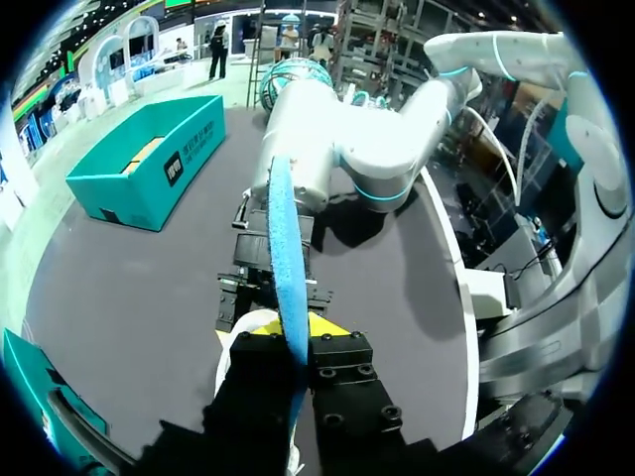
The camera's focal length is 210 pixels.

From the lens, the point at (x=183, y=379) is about 20 cm away.
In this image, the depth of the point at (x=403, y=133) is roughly 21 cm.
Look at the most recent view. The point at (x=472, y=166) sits 252 cm from the camera.
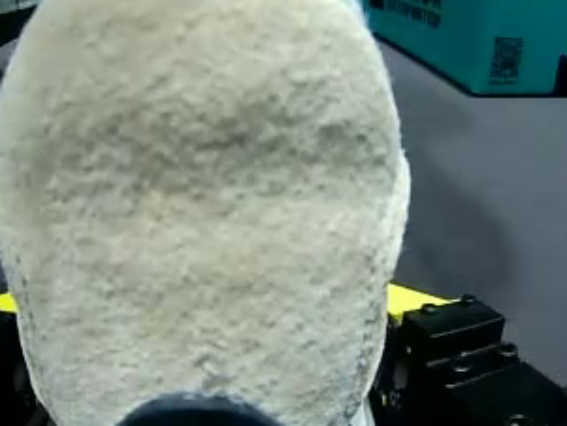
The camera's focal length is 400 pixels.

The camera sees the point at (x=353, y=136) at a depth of 5 cm.
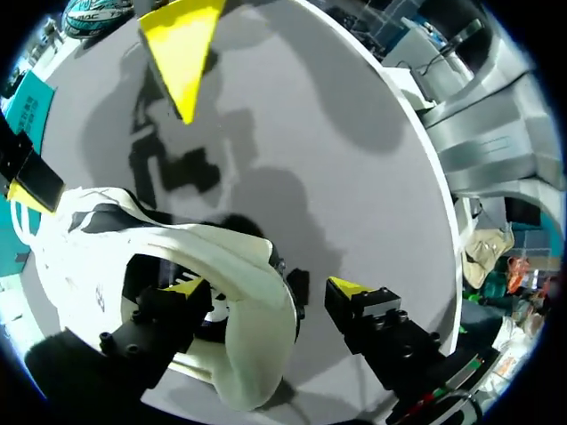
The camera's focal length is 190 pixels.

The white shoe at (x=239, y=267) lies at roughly 8 cm from the camera.
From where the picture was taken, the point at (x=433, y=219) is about 21 cm away.
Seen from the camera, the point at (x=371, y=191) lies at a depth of 19 cm.
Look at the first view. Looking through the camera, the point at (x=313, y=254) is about 35 cm away.
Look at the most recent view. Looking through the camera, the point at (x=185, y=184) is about 16 cm away.
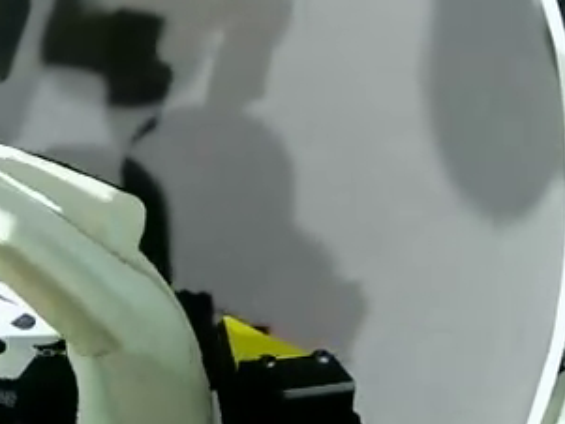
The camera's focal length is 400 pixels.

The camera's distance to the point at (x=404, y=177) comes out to 19 cm.
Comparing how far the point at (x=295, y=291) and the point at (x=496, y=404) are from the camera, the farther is the point at (x=496, y=404).
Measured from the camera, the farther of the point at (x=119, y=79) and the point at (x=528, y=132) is the point at (x=528, y=132).
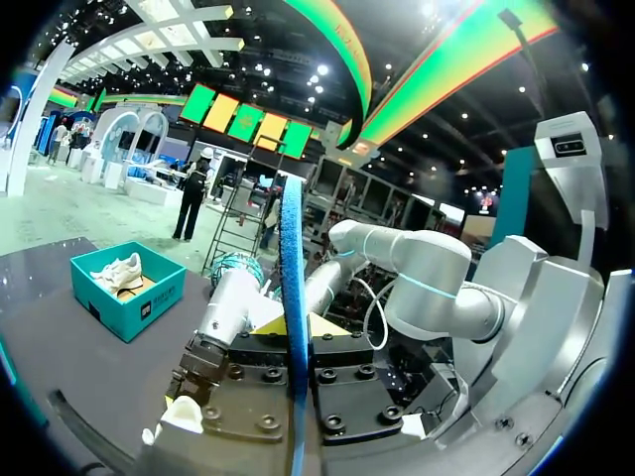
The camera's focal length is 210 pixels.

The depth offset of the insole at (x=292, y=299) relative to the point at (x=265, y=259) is -353 cm.
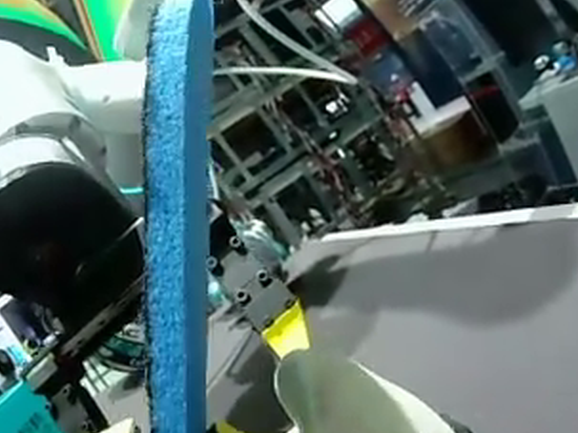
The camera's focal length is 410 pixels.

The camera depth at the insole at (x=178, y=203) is 6 cm.
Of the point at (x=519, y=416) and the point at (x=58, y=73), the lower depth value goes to the point at (x=519, y=416).
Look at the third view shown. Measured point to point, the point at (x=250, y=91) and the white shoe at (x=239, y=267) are 18 cm apart.
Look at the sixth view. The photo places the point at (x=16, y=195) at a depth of 12 cm.
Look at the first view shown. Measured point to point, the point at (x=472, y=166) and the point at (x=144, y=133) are 387 cm apart.
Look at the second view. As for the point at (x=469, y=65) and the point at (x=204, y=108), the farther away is the point at (x=469, y=65).
